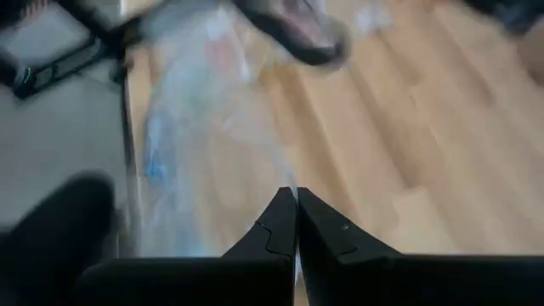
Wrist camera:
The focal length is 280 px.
> If I'm looking through this camera, how far away is the surface at column 399, row 37?
[A] 35 inches [B] 16 inches
B
> Would you say the surface at column 506, row 210 sits under 5.6 inches away from the camera?
[A] Yes [B] No
B
> Depth reading at the surface at column 455, row 252?
[A] 6 inches [B] 12 inches
B
> Depth estimate for the surface at column 75, row 63, please.
[A] 23 inches [B] 14 inches
A
